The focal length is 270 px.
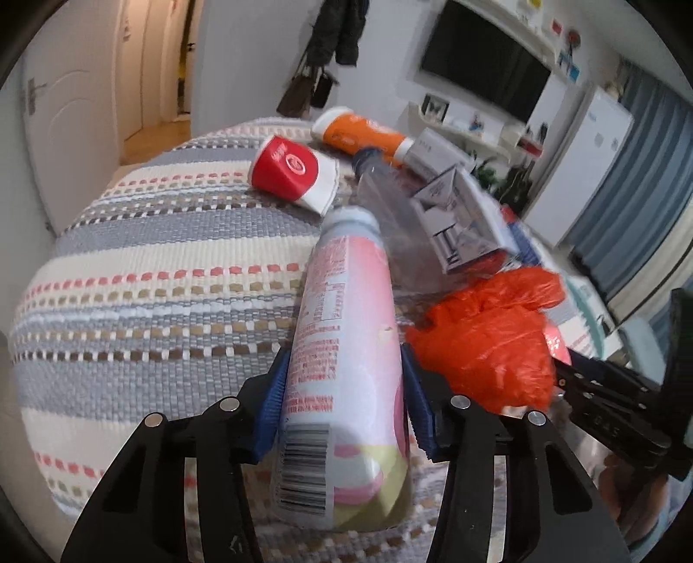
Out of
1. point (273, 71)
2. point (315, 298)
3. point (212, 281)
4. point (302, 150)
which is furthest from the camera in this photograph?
point (273, 71)

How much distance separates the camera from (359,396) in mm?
77

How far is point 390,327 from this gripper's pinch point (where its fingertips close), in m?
0.036

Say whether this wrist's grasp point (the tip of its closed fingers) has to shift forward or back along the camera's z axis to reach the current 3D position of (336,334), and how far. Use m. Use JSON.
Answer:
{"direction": "back", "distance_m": 0.035}

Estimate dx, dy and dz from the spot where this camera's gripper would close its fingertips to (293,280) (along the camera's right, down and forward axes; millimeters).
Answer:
(-33, -38, 36)

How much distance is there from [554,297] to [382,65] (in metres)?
1.707

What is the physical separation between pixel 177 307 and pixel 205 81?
1678 millimetres

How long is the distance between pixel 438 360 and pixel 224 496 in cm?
10.2

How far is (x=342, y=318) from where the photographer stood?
10.0cm

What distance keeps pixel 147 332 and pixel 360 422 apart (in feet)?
0.409

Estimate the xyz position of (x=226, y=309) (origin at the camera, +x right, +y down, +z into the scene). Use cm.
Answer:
(-6.9, 1.3, 14.1)

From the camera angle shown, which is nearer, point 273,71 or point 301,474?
point 301,474

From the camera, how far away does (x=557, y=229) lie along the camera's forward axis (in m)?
1.924

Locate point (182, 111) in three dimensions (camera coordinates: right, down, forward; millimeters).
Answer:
(-1901, -2025, 2141)

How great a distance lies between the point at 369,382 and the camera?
0.269 feet

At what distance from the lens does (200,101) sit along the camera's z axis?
3.718 ft

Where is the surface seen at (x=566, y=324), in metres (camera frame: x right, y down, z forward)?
(0.262, 0.045, 0.234)

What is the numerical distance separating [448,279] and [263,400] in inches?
4.96

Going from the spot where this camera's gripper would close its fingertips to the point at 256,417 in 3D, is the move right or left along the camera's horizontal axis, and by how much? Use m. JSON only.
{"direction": "left", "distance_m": 0.027}

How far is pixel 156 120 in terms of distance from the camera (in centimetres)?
197.1

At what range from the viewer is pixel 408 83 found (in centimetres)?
130.2

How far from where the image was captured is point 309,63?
0.899 meters

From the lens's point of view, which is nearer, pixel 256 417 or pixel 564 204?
pixel 256 417

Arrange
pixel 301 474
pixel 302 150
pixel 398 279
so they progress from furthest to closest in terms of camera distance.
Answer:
pixel 302 150, pixel 398 279, pixel 301 474

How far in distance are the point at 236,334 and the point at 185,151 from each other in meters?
0.236

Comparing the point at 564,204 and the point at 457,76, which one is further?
the point at 564,204

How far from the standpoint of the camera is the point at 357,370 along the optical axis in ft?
0.278
